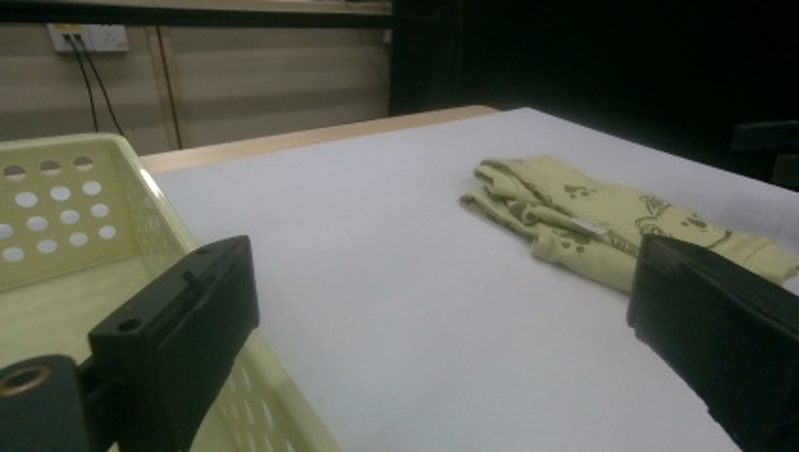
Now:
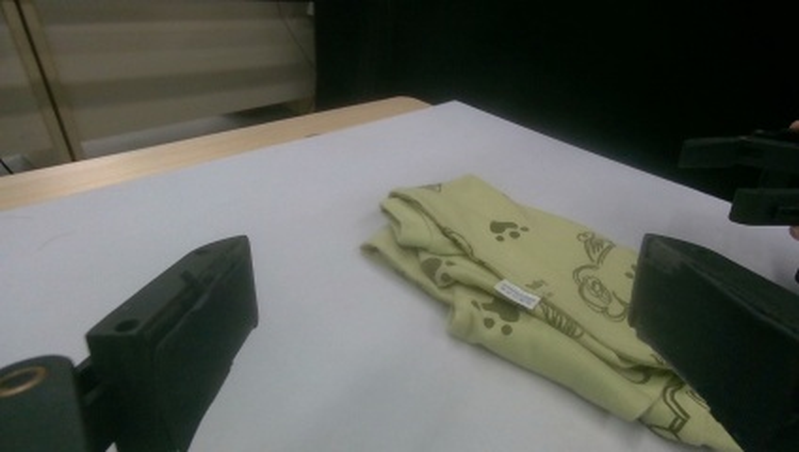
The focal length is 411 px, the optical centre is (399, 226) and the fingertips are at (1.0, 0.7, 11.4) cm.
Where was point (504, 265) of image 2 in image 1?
[576, 211]
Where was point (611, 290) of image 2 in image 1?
[668, 233]
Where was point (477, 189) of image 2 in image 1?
[552, 164]
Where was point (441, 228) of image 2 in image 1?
[525, 184]
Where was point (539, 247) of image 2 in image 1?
[606, 203]
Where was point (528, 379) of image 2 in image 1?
[597, 288]
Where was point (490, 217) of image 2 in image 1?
[564, 182]
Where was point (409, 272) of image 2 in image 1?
[500, 214]
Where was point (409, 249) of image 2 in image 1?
[499, 200]
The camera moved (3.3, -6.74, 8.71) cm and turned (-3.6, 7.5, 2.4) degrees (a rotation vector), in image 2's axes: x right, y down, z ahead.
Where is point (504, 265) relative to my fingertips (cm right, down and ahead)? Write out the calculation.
Match in image 1: (576, 211)
Lens distortion: small
Corrected for the turn = (576, 211) rotated by (3.6, -7.5, -2.4) degrees = (515, 180)
Parallax in y = 180 - 265 = -85 px
Pixels from centre = 180 - 226 = -46 px
Depth = (focal length * move down - pixels from centre * move ahead) / parallax = (411 * (-6.74) - (-46) * 8.71) / (-85) = (-2770.14 - (-400.66)) / (-85) = -2369.48 / (-85) = 27.9 cm
Right of the camera = (x - centre x) * depth / focal length = (504 - 399) * 27.9 / 411 = 7.1 cm
Down from the camera = (y - centre y) * depth / focal length = (265 - 226) * 27.9 / 411 = 2.6 cm
From the fingertips = (right, down, depth) - fingertips = (7.1, 2.6, 27.9) - (1.0, 0.7, 11.4) = (6.1, 1.9, 16.5) cm
If I closed now, would that point be between the fingertips? no
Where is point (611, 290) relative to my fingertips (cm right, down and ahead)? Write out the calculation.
Match in image 1: (668, 233)
Lens distortion: small
Corrected for the turn = (668, 233) rotated by (3.6, -7.5, -2.4) degrees = (597, 198)
Parallax in y = 198 - 290 = -92 px
Pixels from centre = 198 - 226 = -28 px
Depth = (focal length * move down - pixels from centre * move ahead) / parallax = (411 * (-6.74) - (-28) * 8.71) / (-92) = (-2770.14 - (-243.88)) / (-92) = -2526.26 / (-92) = 27.5 cm
Right of the camera ≈ 14.3 cm
Down from the camera ≈ 4.4 cm
From the fingertips = (right, down, depth) - fingertips = (14.3, 4.4, 27.5) - (1.0, 0.7, 11.4) = (13.3, 3.7, 16.1) cm
If I closed now, would that point be between the fingertips? no
